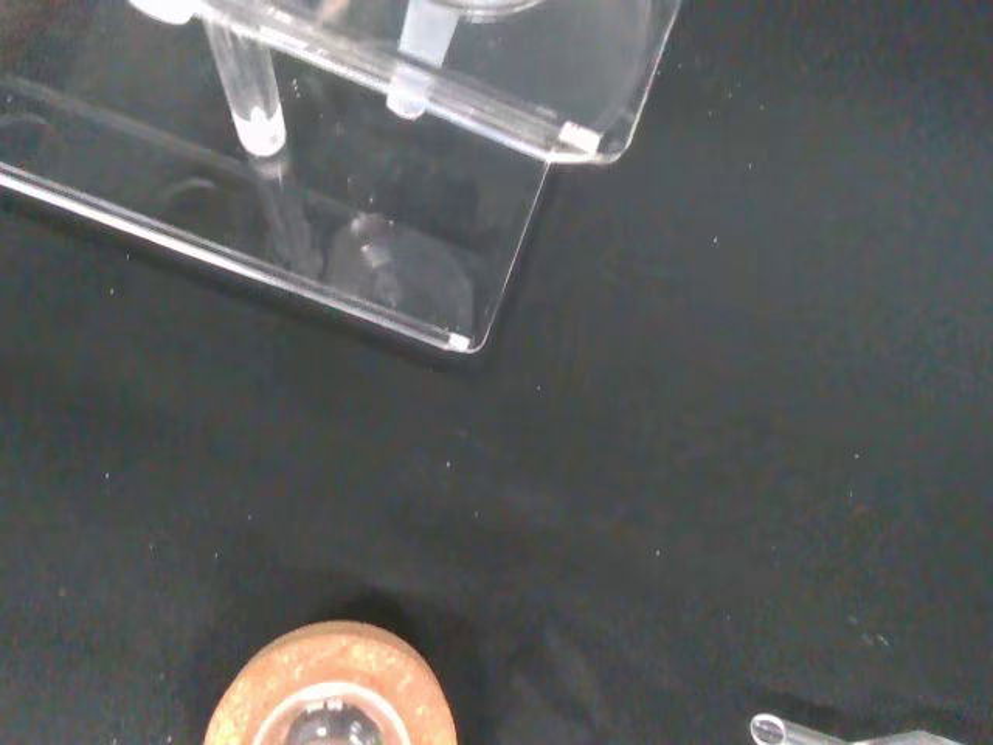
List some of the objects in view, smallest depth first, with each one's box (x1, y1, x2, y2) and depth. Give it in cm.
- clear glass tube: [205, 19, 287, 157]; 27.4 cm
- round cork ring: [205, 622, 456, 745]; 29.7 cm
- clear acrylic tube rack: [0, 0, 680, 354]; 34.5 cm

